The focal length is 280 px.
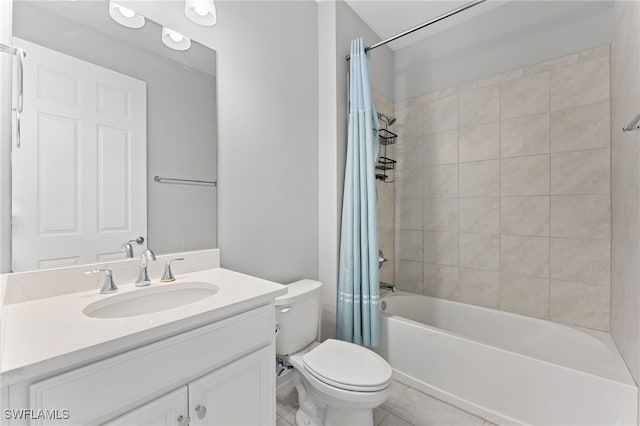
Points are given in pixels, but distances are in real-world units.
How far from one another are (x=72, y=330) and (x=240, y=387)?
0.53 meters

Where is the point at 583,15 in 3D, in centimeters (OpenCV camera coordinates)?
(169, -127, 180)

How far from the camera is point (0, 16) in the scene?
0.87 metres

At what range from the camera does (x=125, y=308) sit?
1.04m

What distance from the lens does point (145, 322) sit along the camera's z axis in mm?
763

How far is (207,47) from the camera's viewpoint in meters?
1.40

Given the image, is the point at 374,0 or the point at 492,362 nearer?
the point at 492,362

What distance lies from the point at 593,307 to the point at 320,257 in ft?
5.78

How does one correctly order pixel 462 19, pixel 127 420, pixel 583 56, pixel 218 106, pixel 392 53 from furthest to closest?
pixel 392 53
pixel 462 19
pixel 583 56
pixel 218 106
pixel 127 420

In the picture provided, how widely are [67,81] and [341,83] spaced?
152 centimetres

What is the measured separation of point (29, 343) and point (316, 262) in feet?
5.10

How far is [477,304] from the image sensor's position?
2203 mm

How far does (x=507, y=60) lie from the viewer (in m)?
2.09

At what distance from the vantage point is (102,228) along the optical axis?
109cm

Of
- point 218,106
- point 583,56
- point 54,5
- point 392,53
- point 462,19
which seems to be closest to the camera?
point 54,5

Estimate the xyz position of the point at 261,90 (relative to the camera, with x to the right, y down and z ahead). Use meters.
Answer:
(-0.34, -0.72, 1.65)

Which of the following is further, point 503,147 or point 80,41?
point 503,147

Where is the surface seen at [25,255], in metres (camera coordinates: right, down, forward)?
(-0.97, 0.14, 0.93)

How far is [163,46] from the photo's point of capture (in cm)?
127

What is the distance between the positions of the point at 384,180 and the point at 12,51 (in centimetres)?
220

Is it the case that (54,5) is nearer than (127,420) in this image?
No

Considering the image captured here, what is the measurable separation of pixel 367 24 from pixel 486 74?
102 cm

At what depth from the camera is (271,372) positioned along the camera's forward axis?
3.55 feet
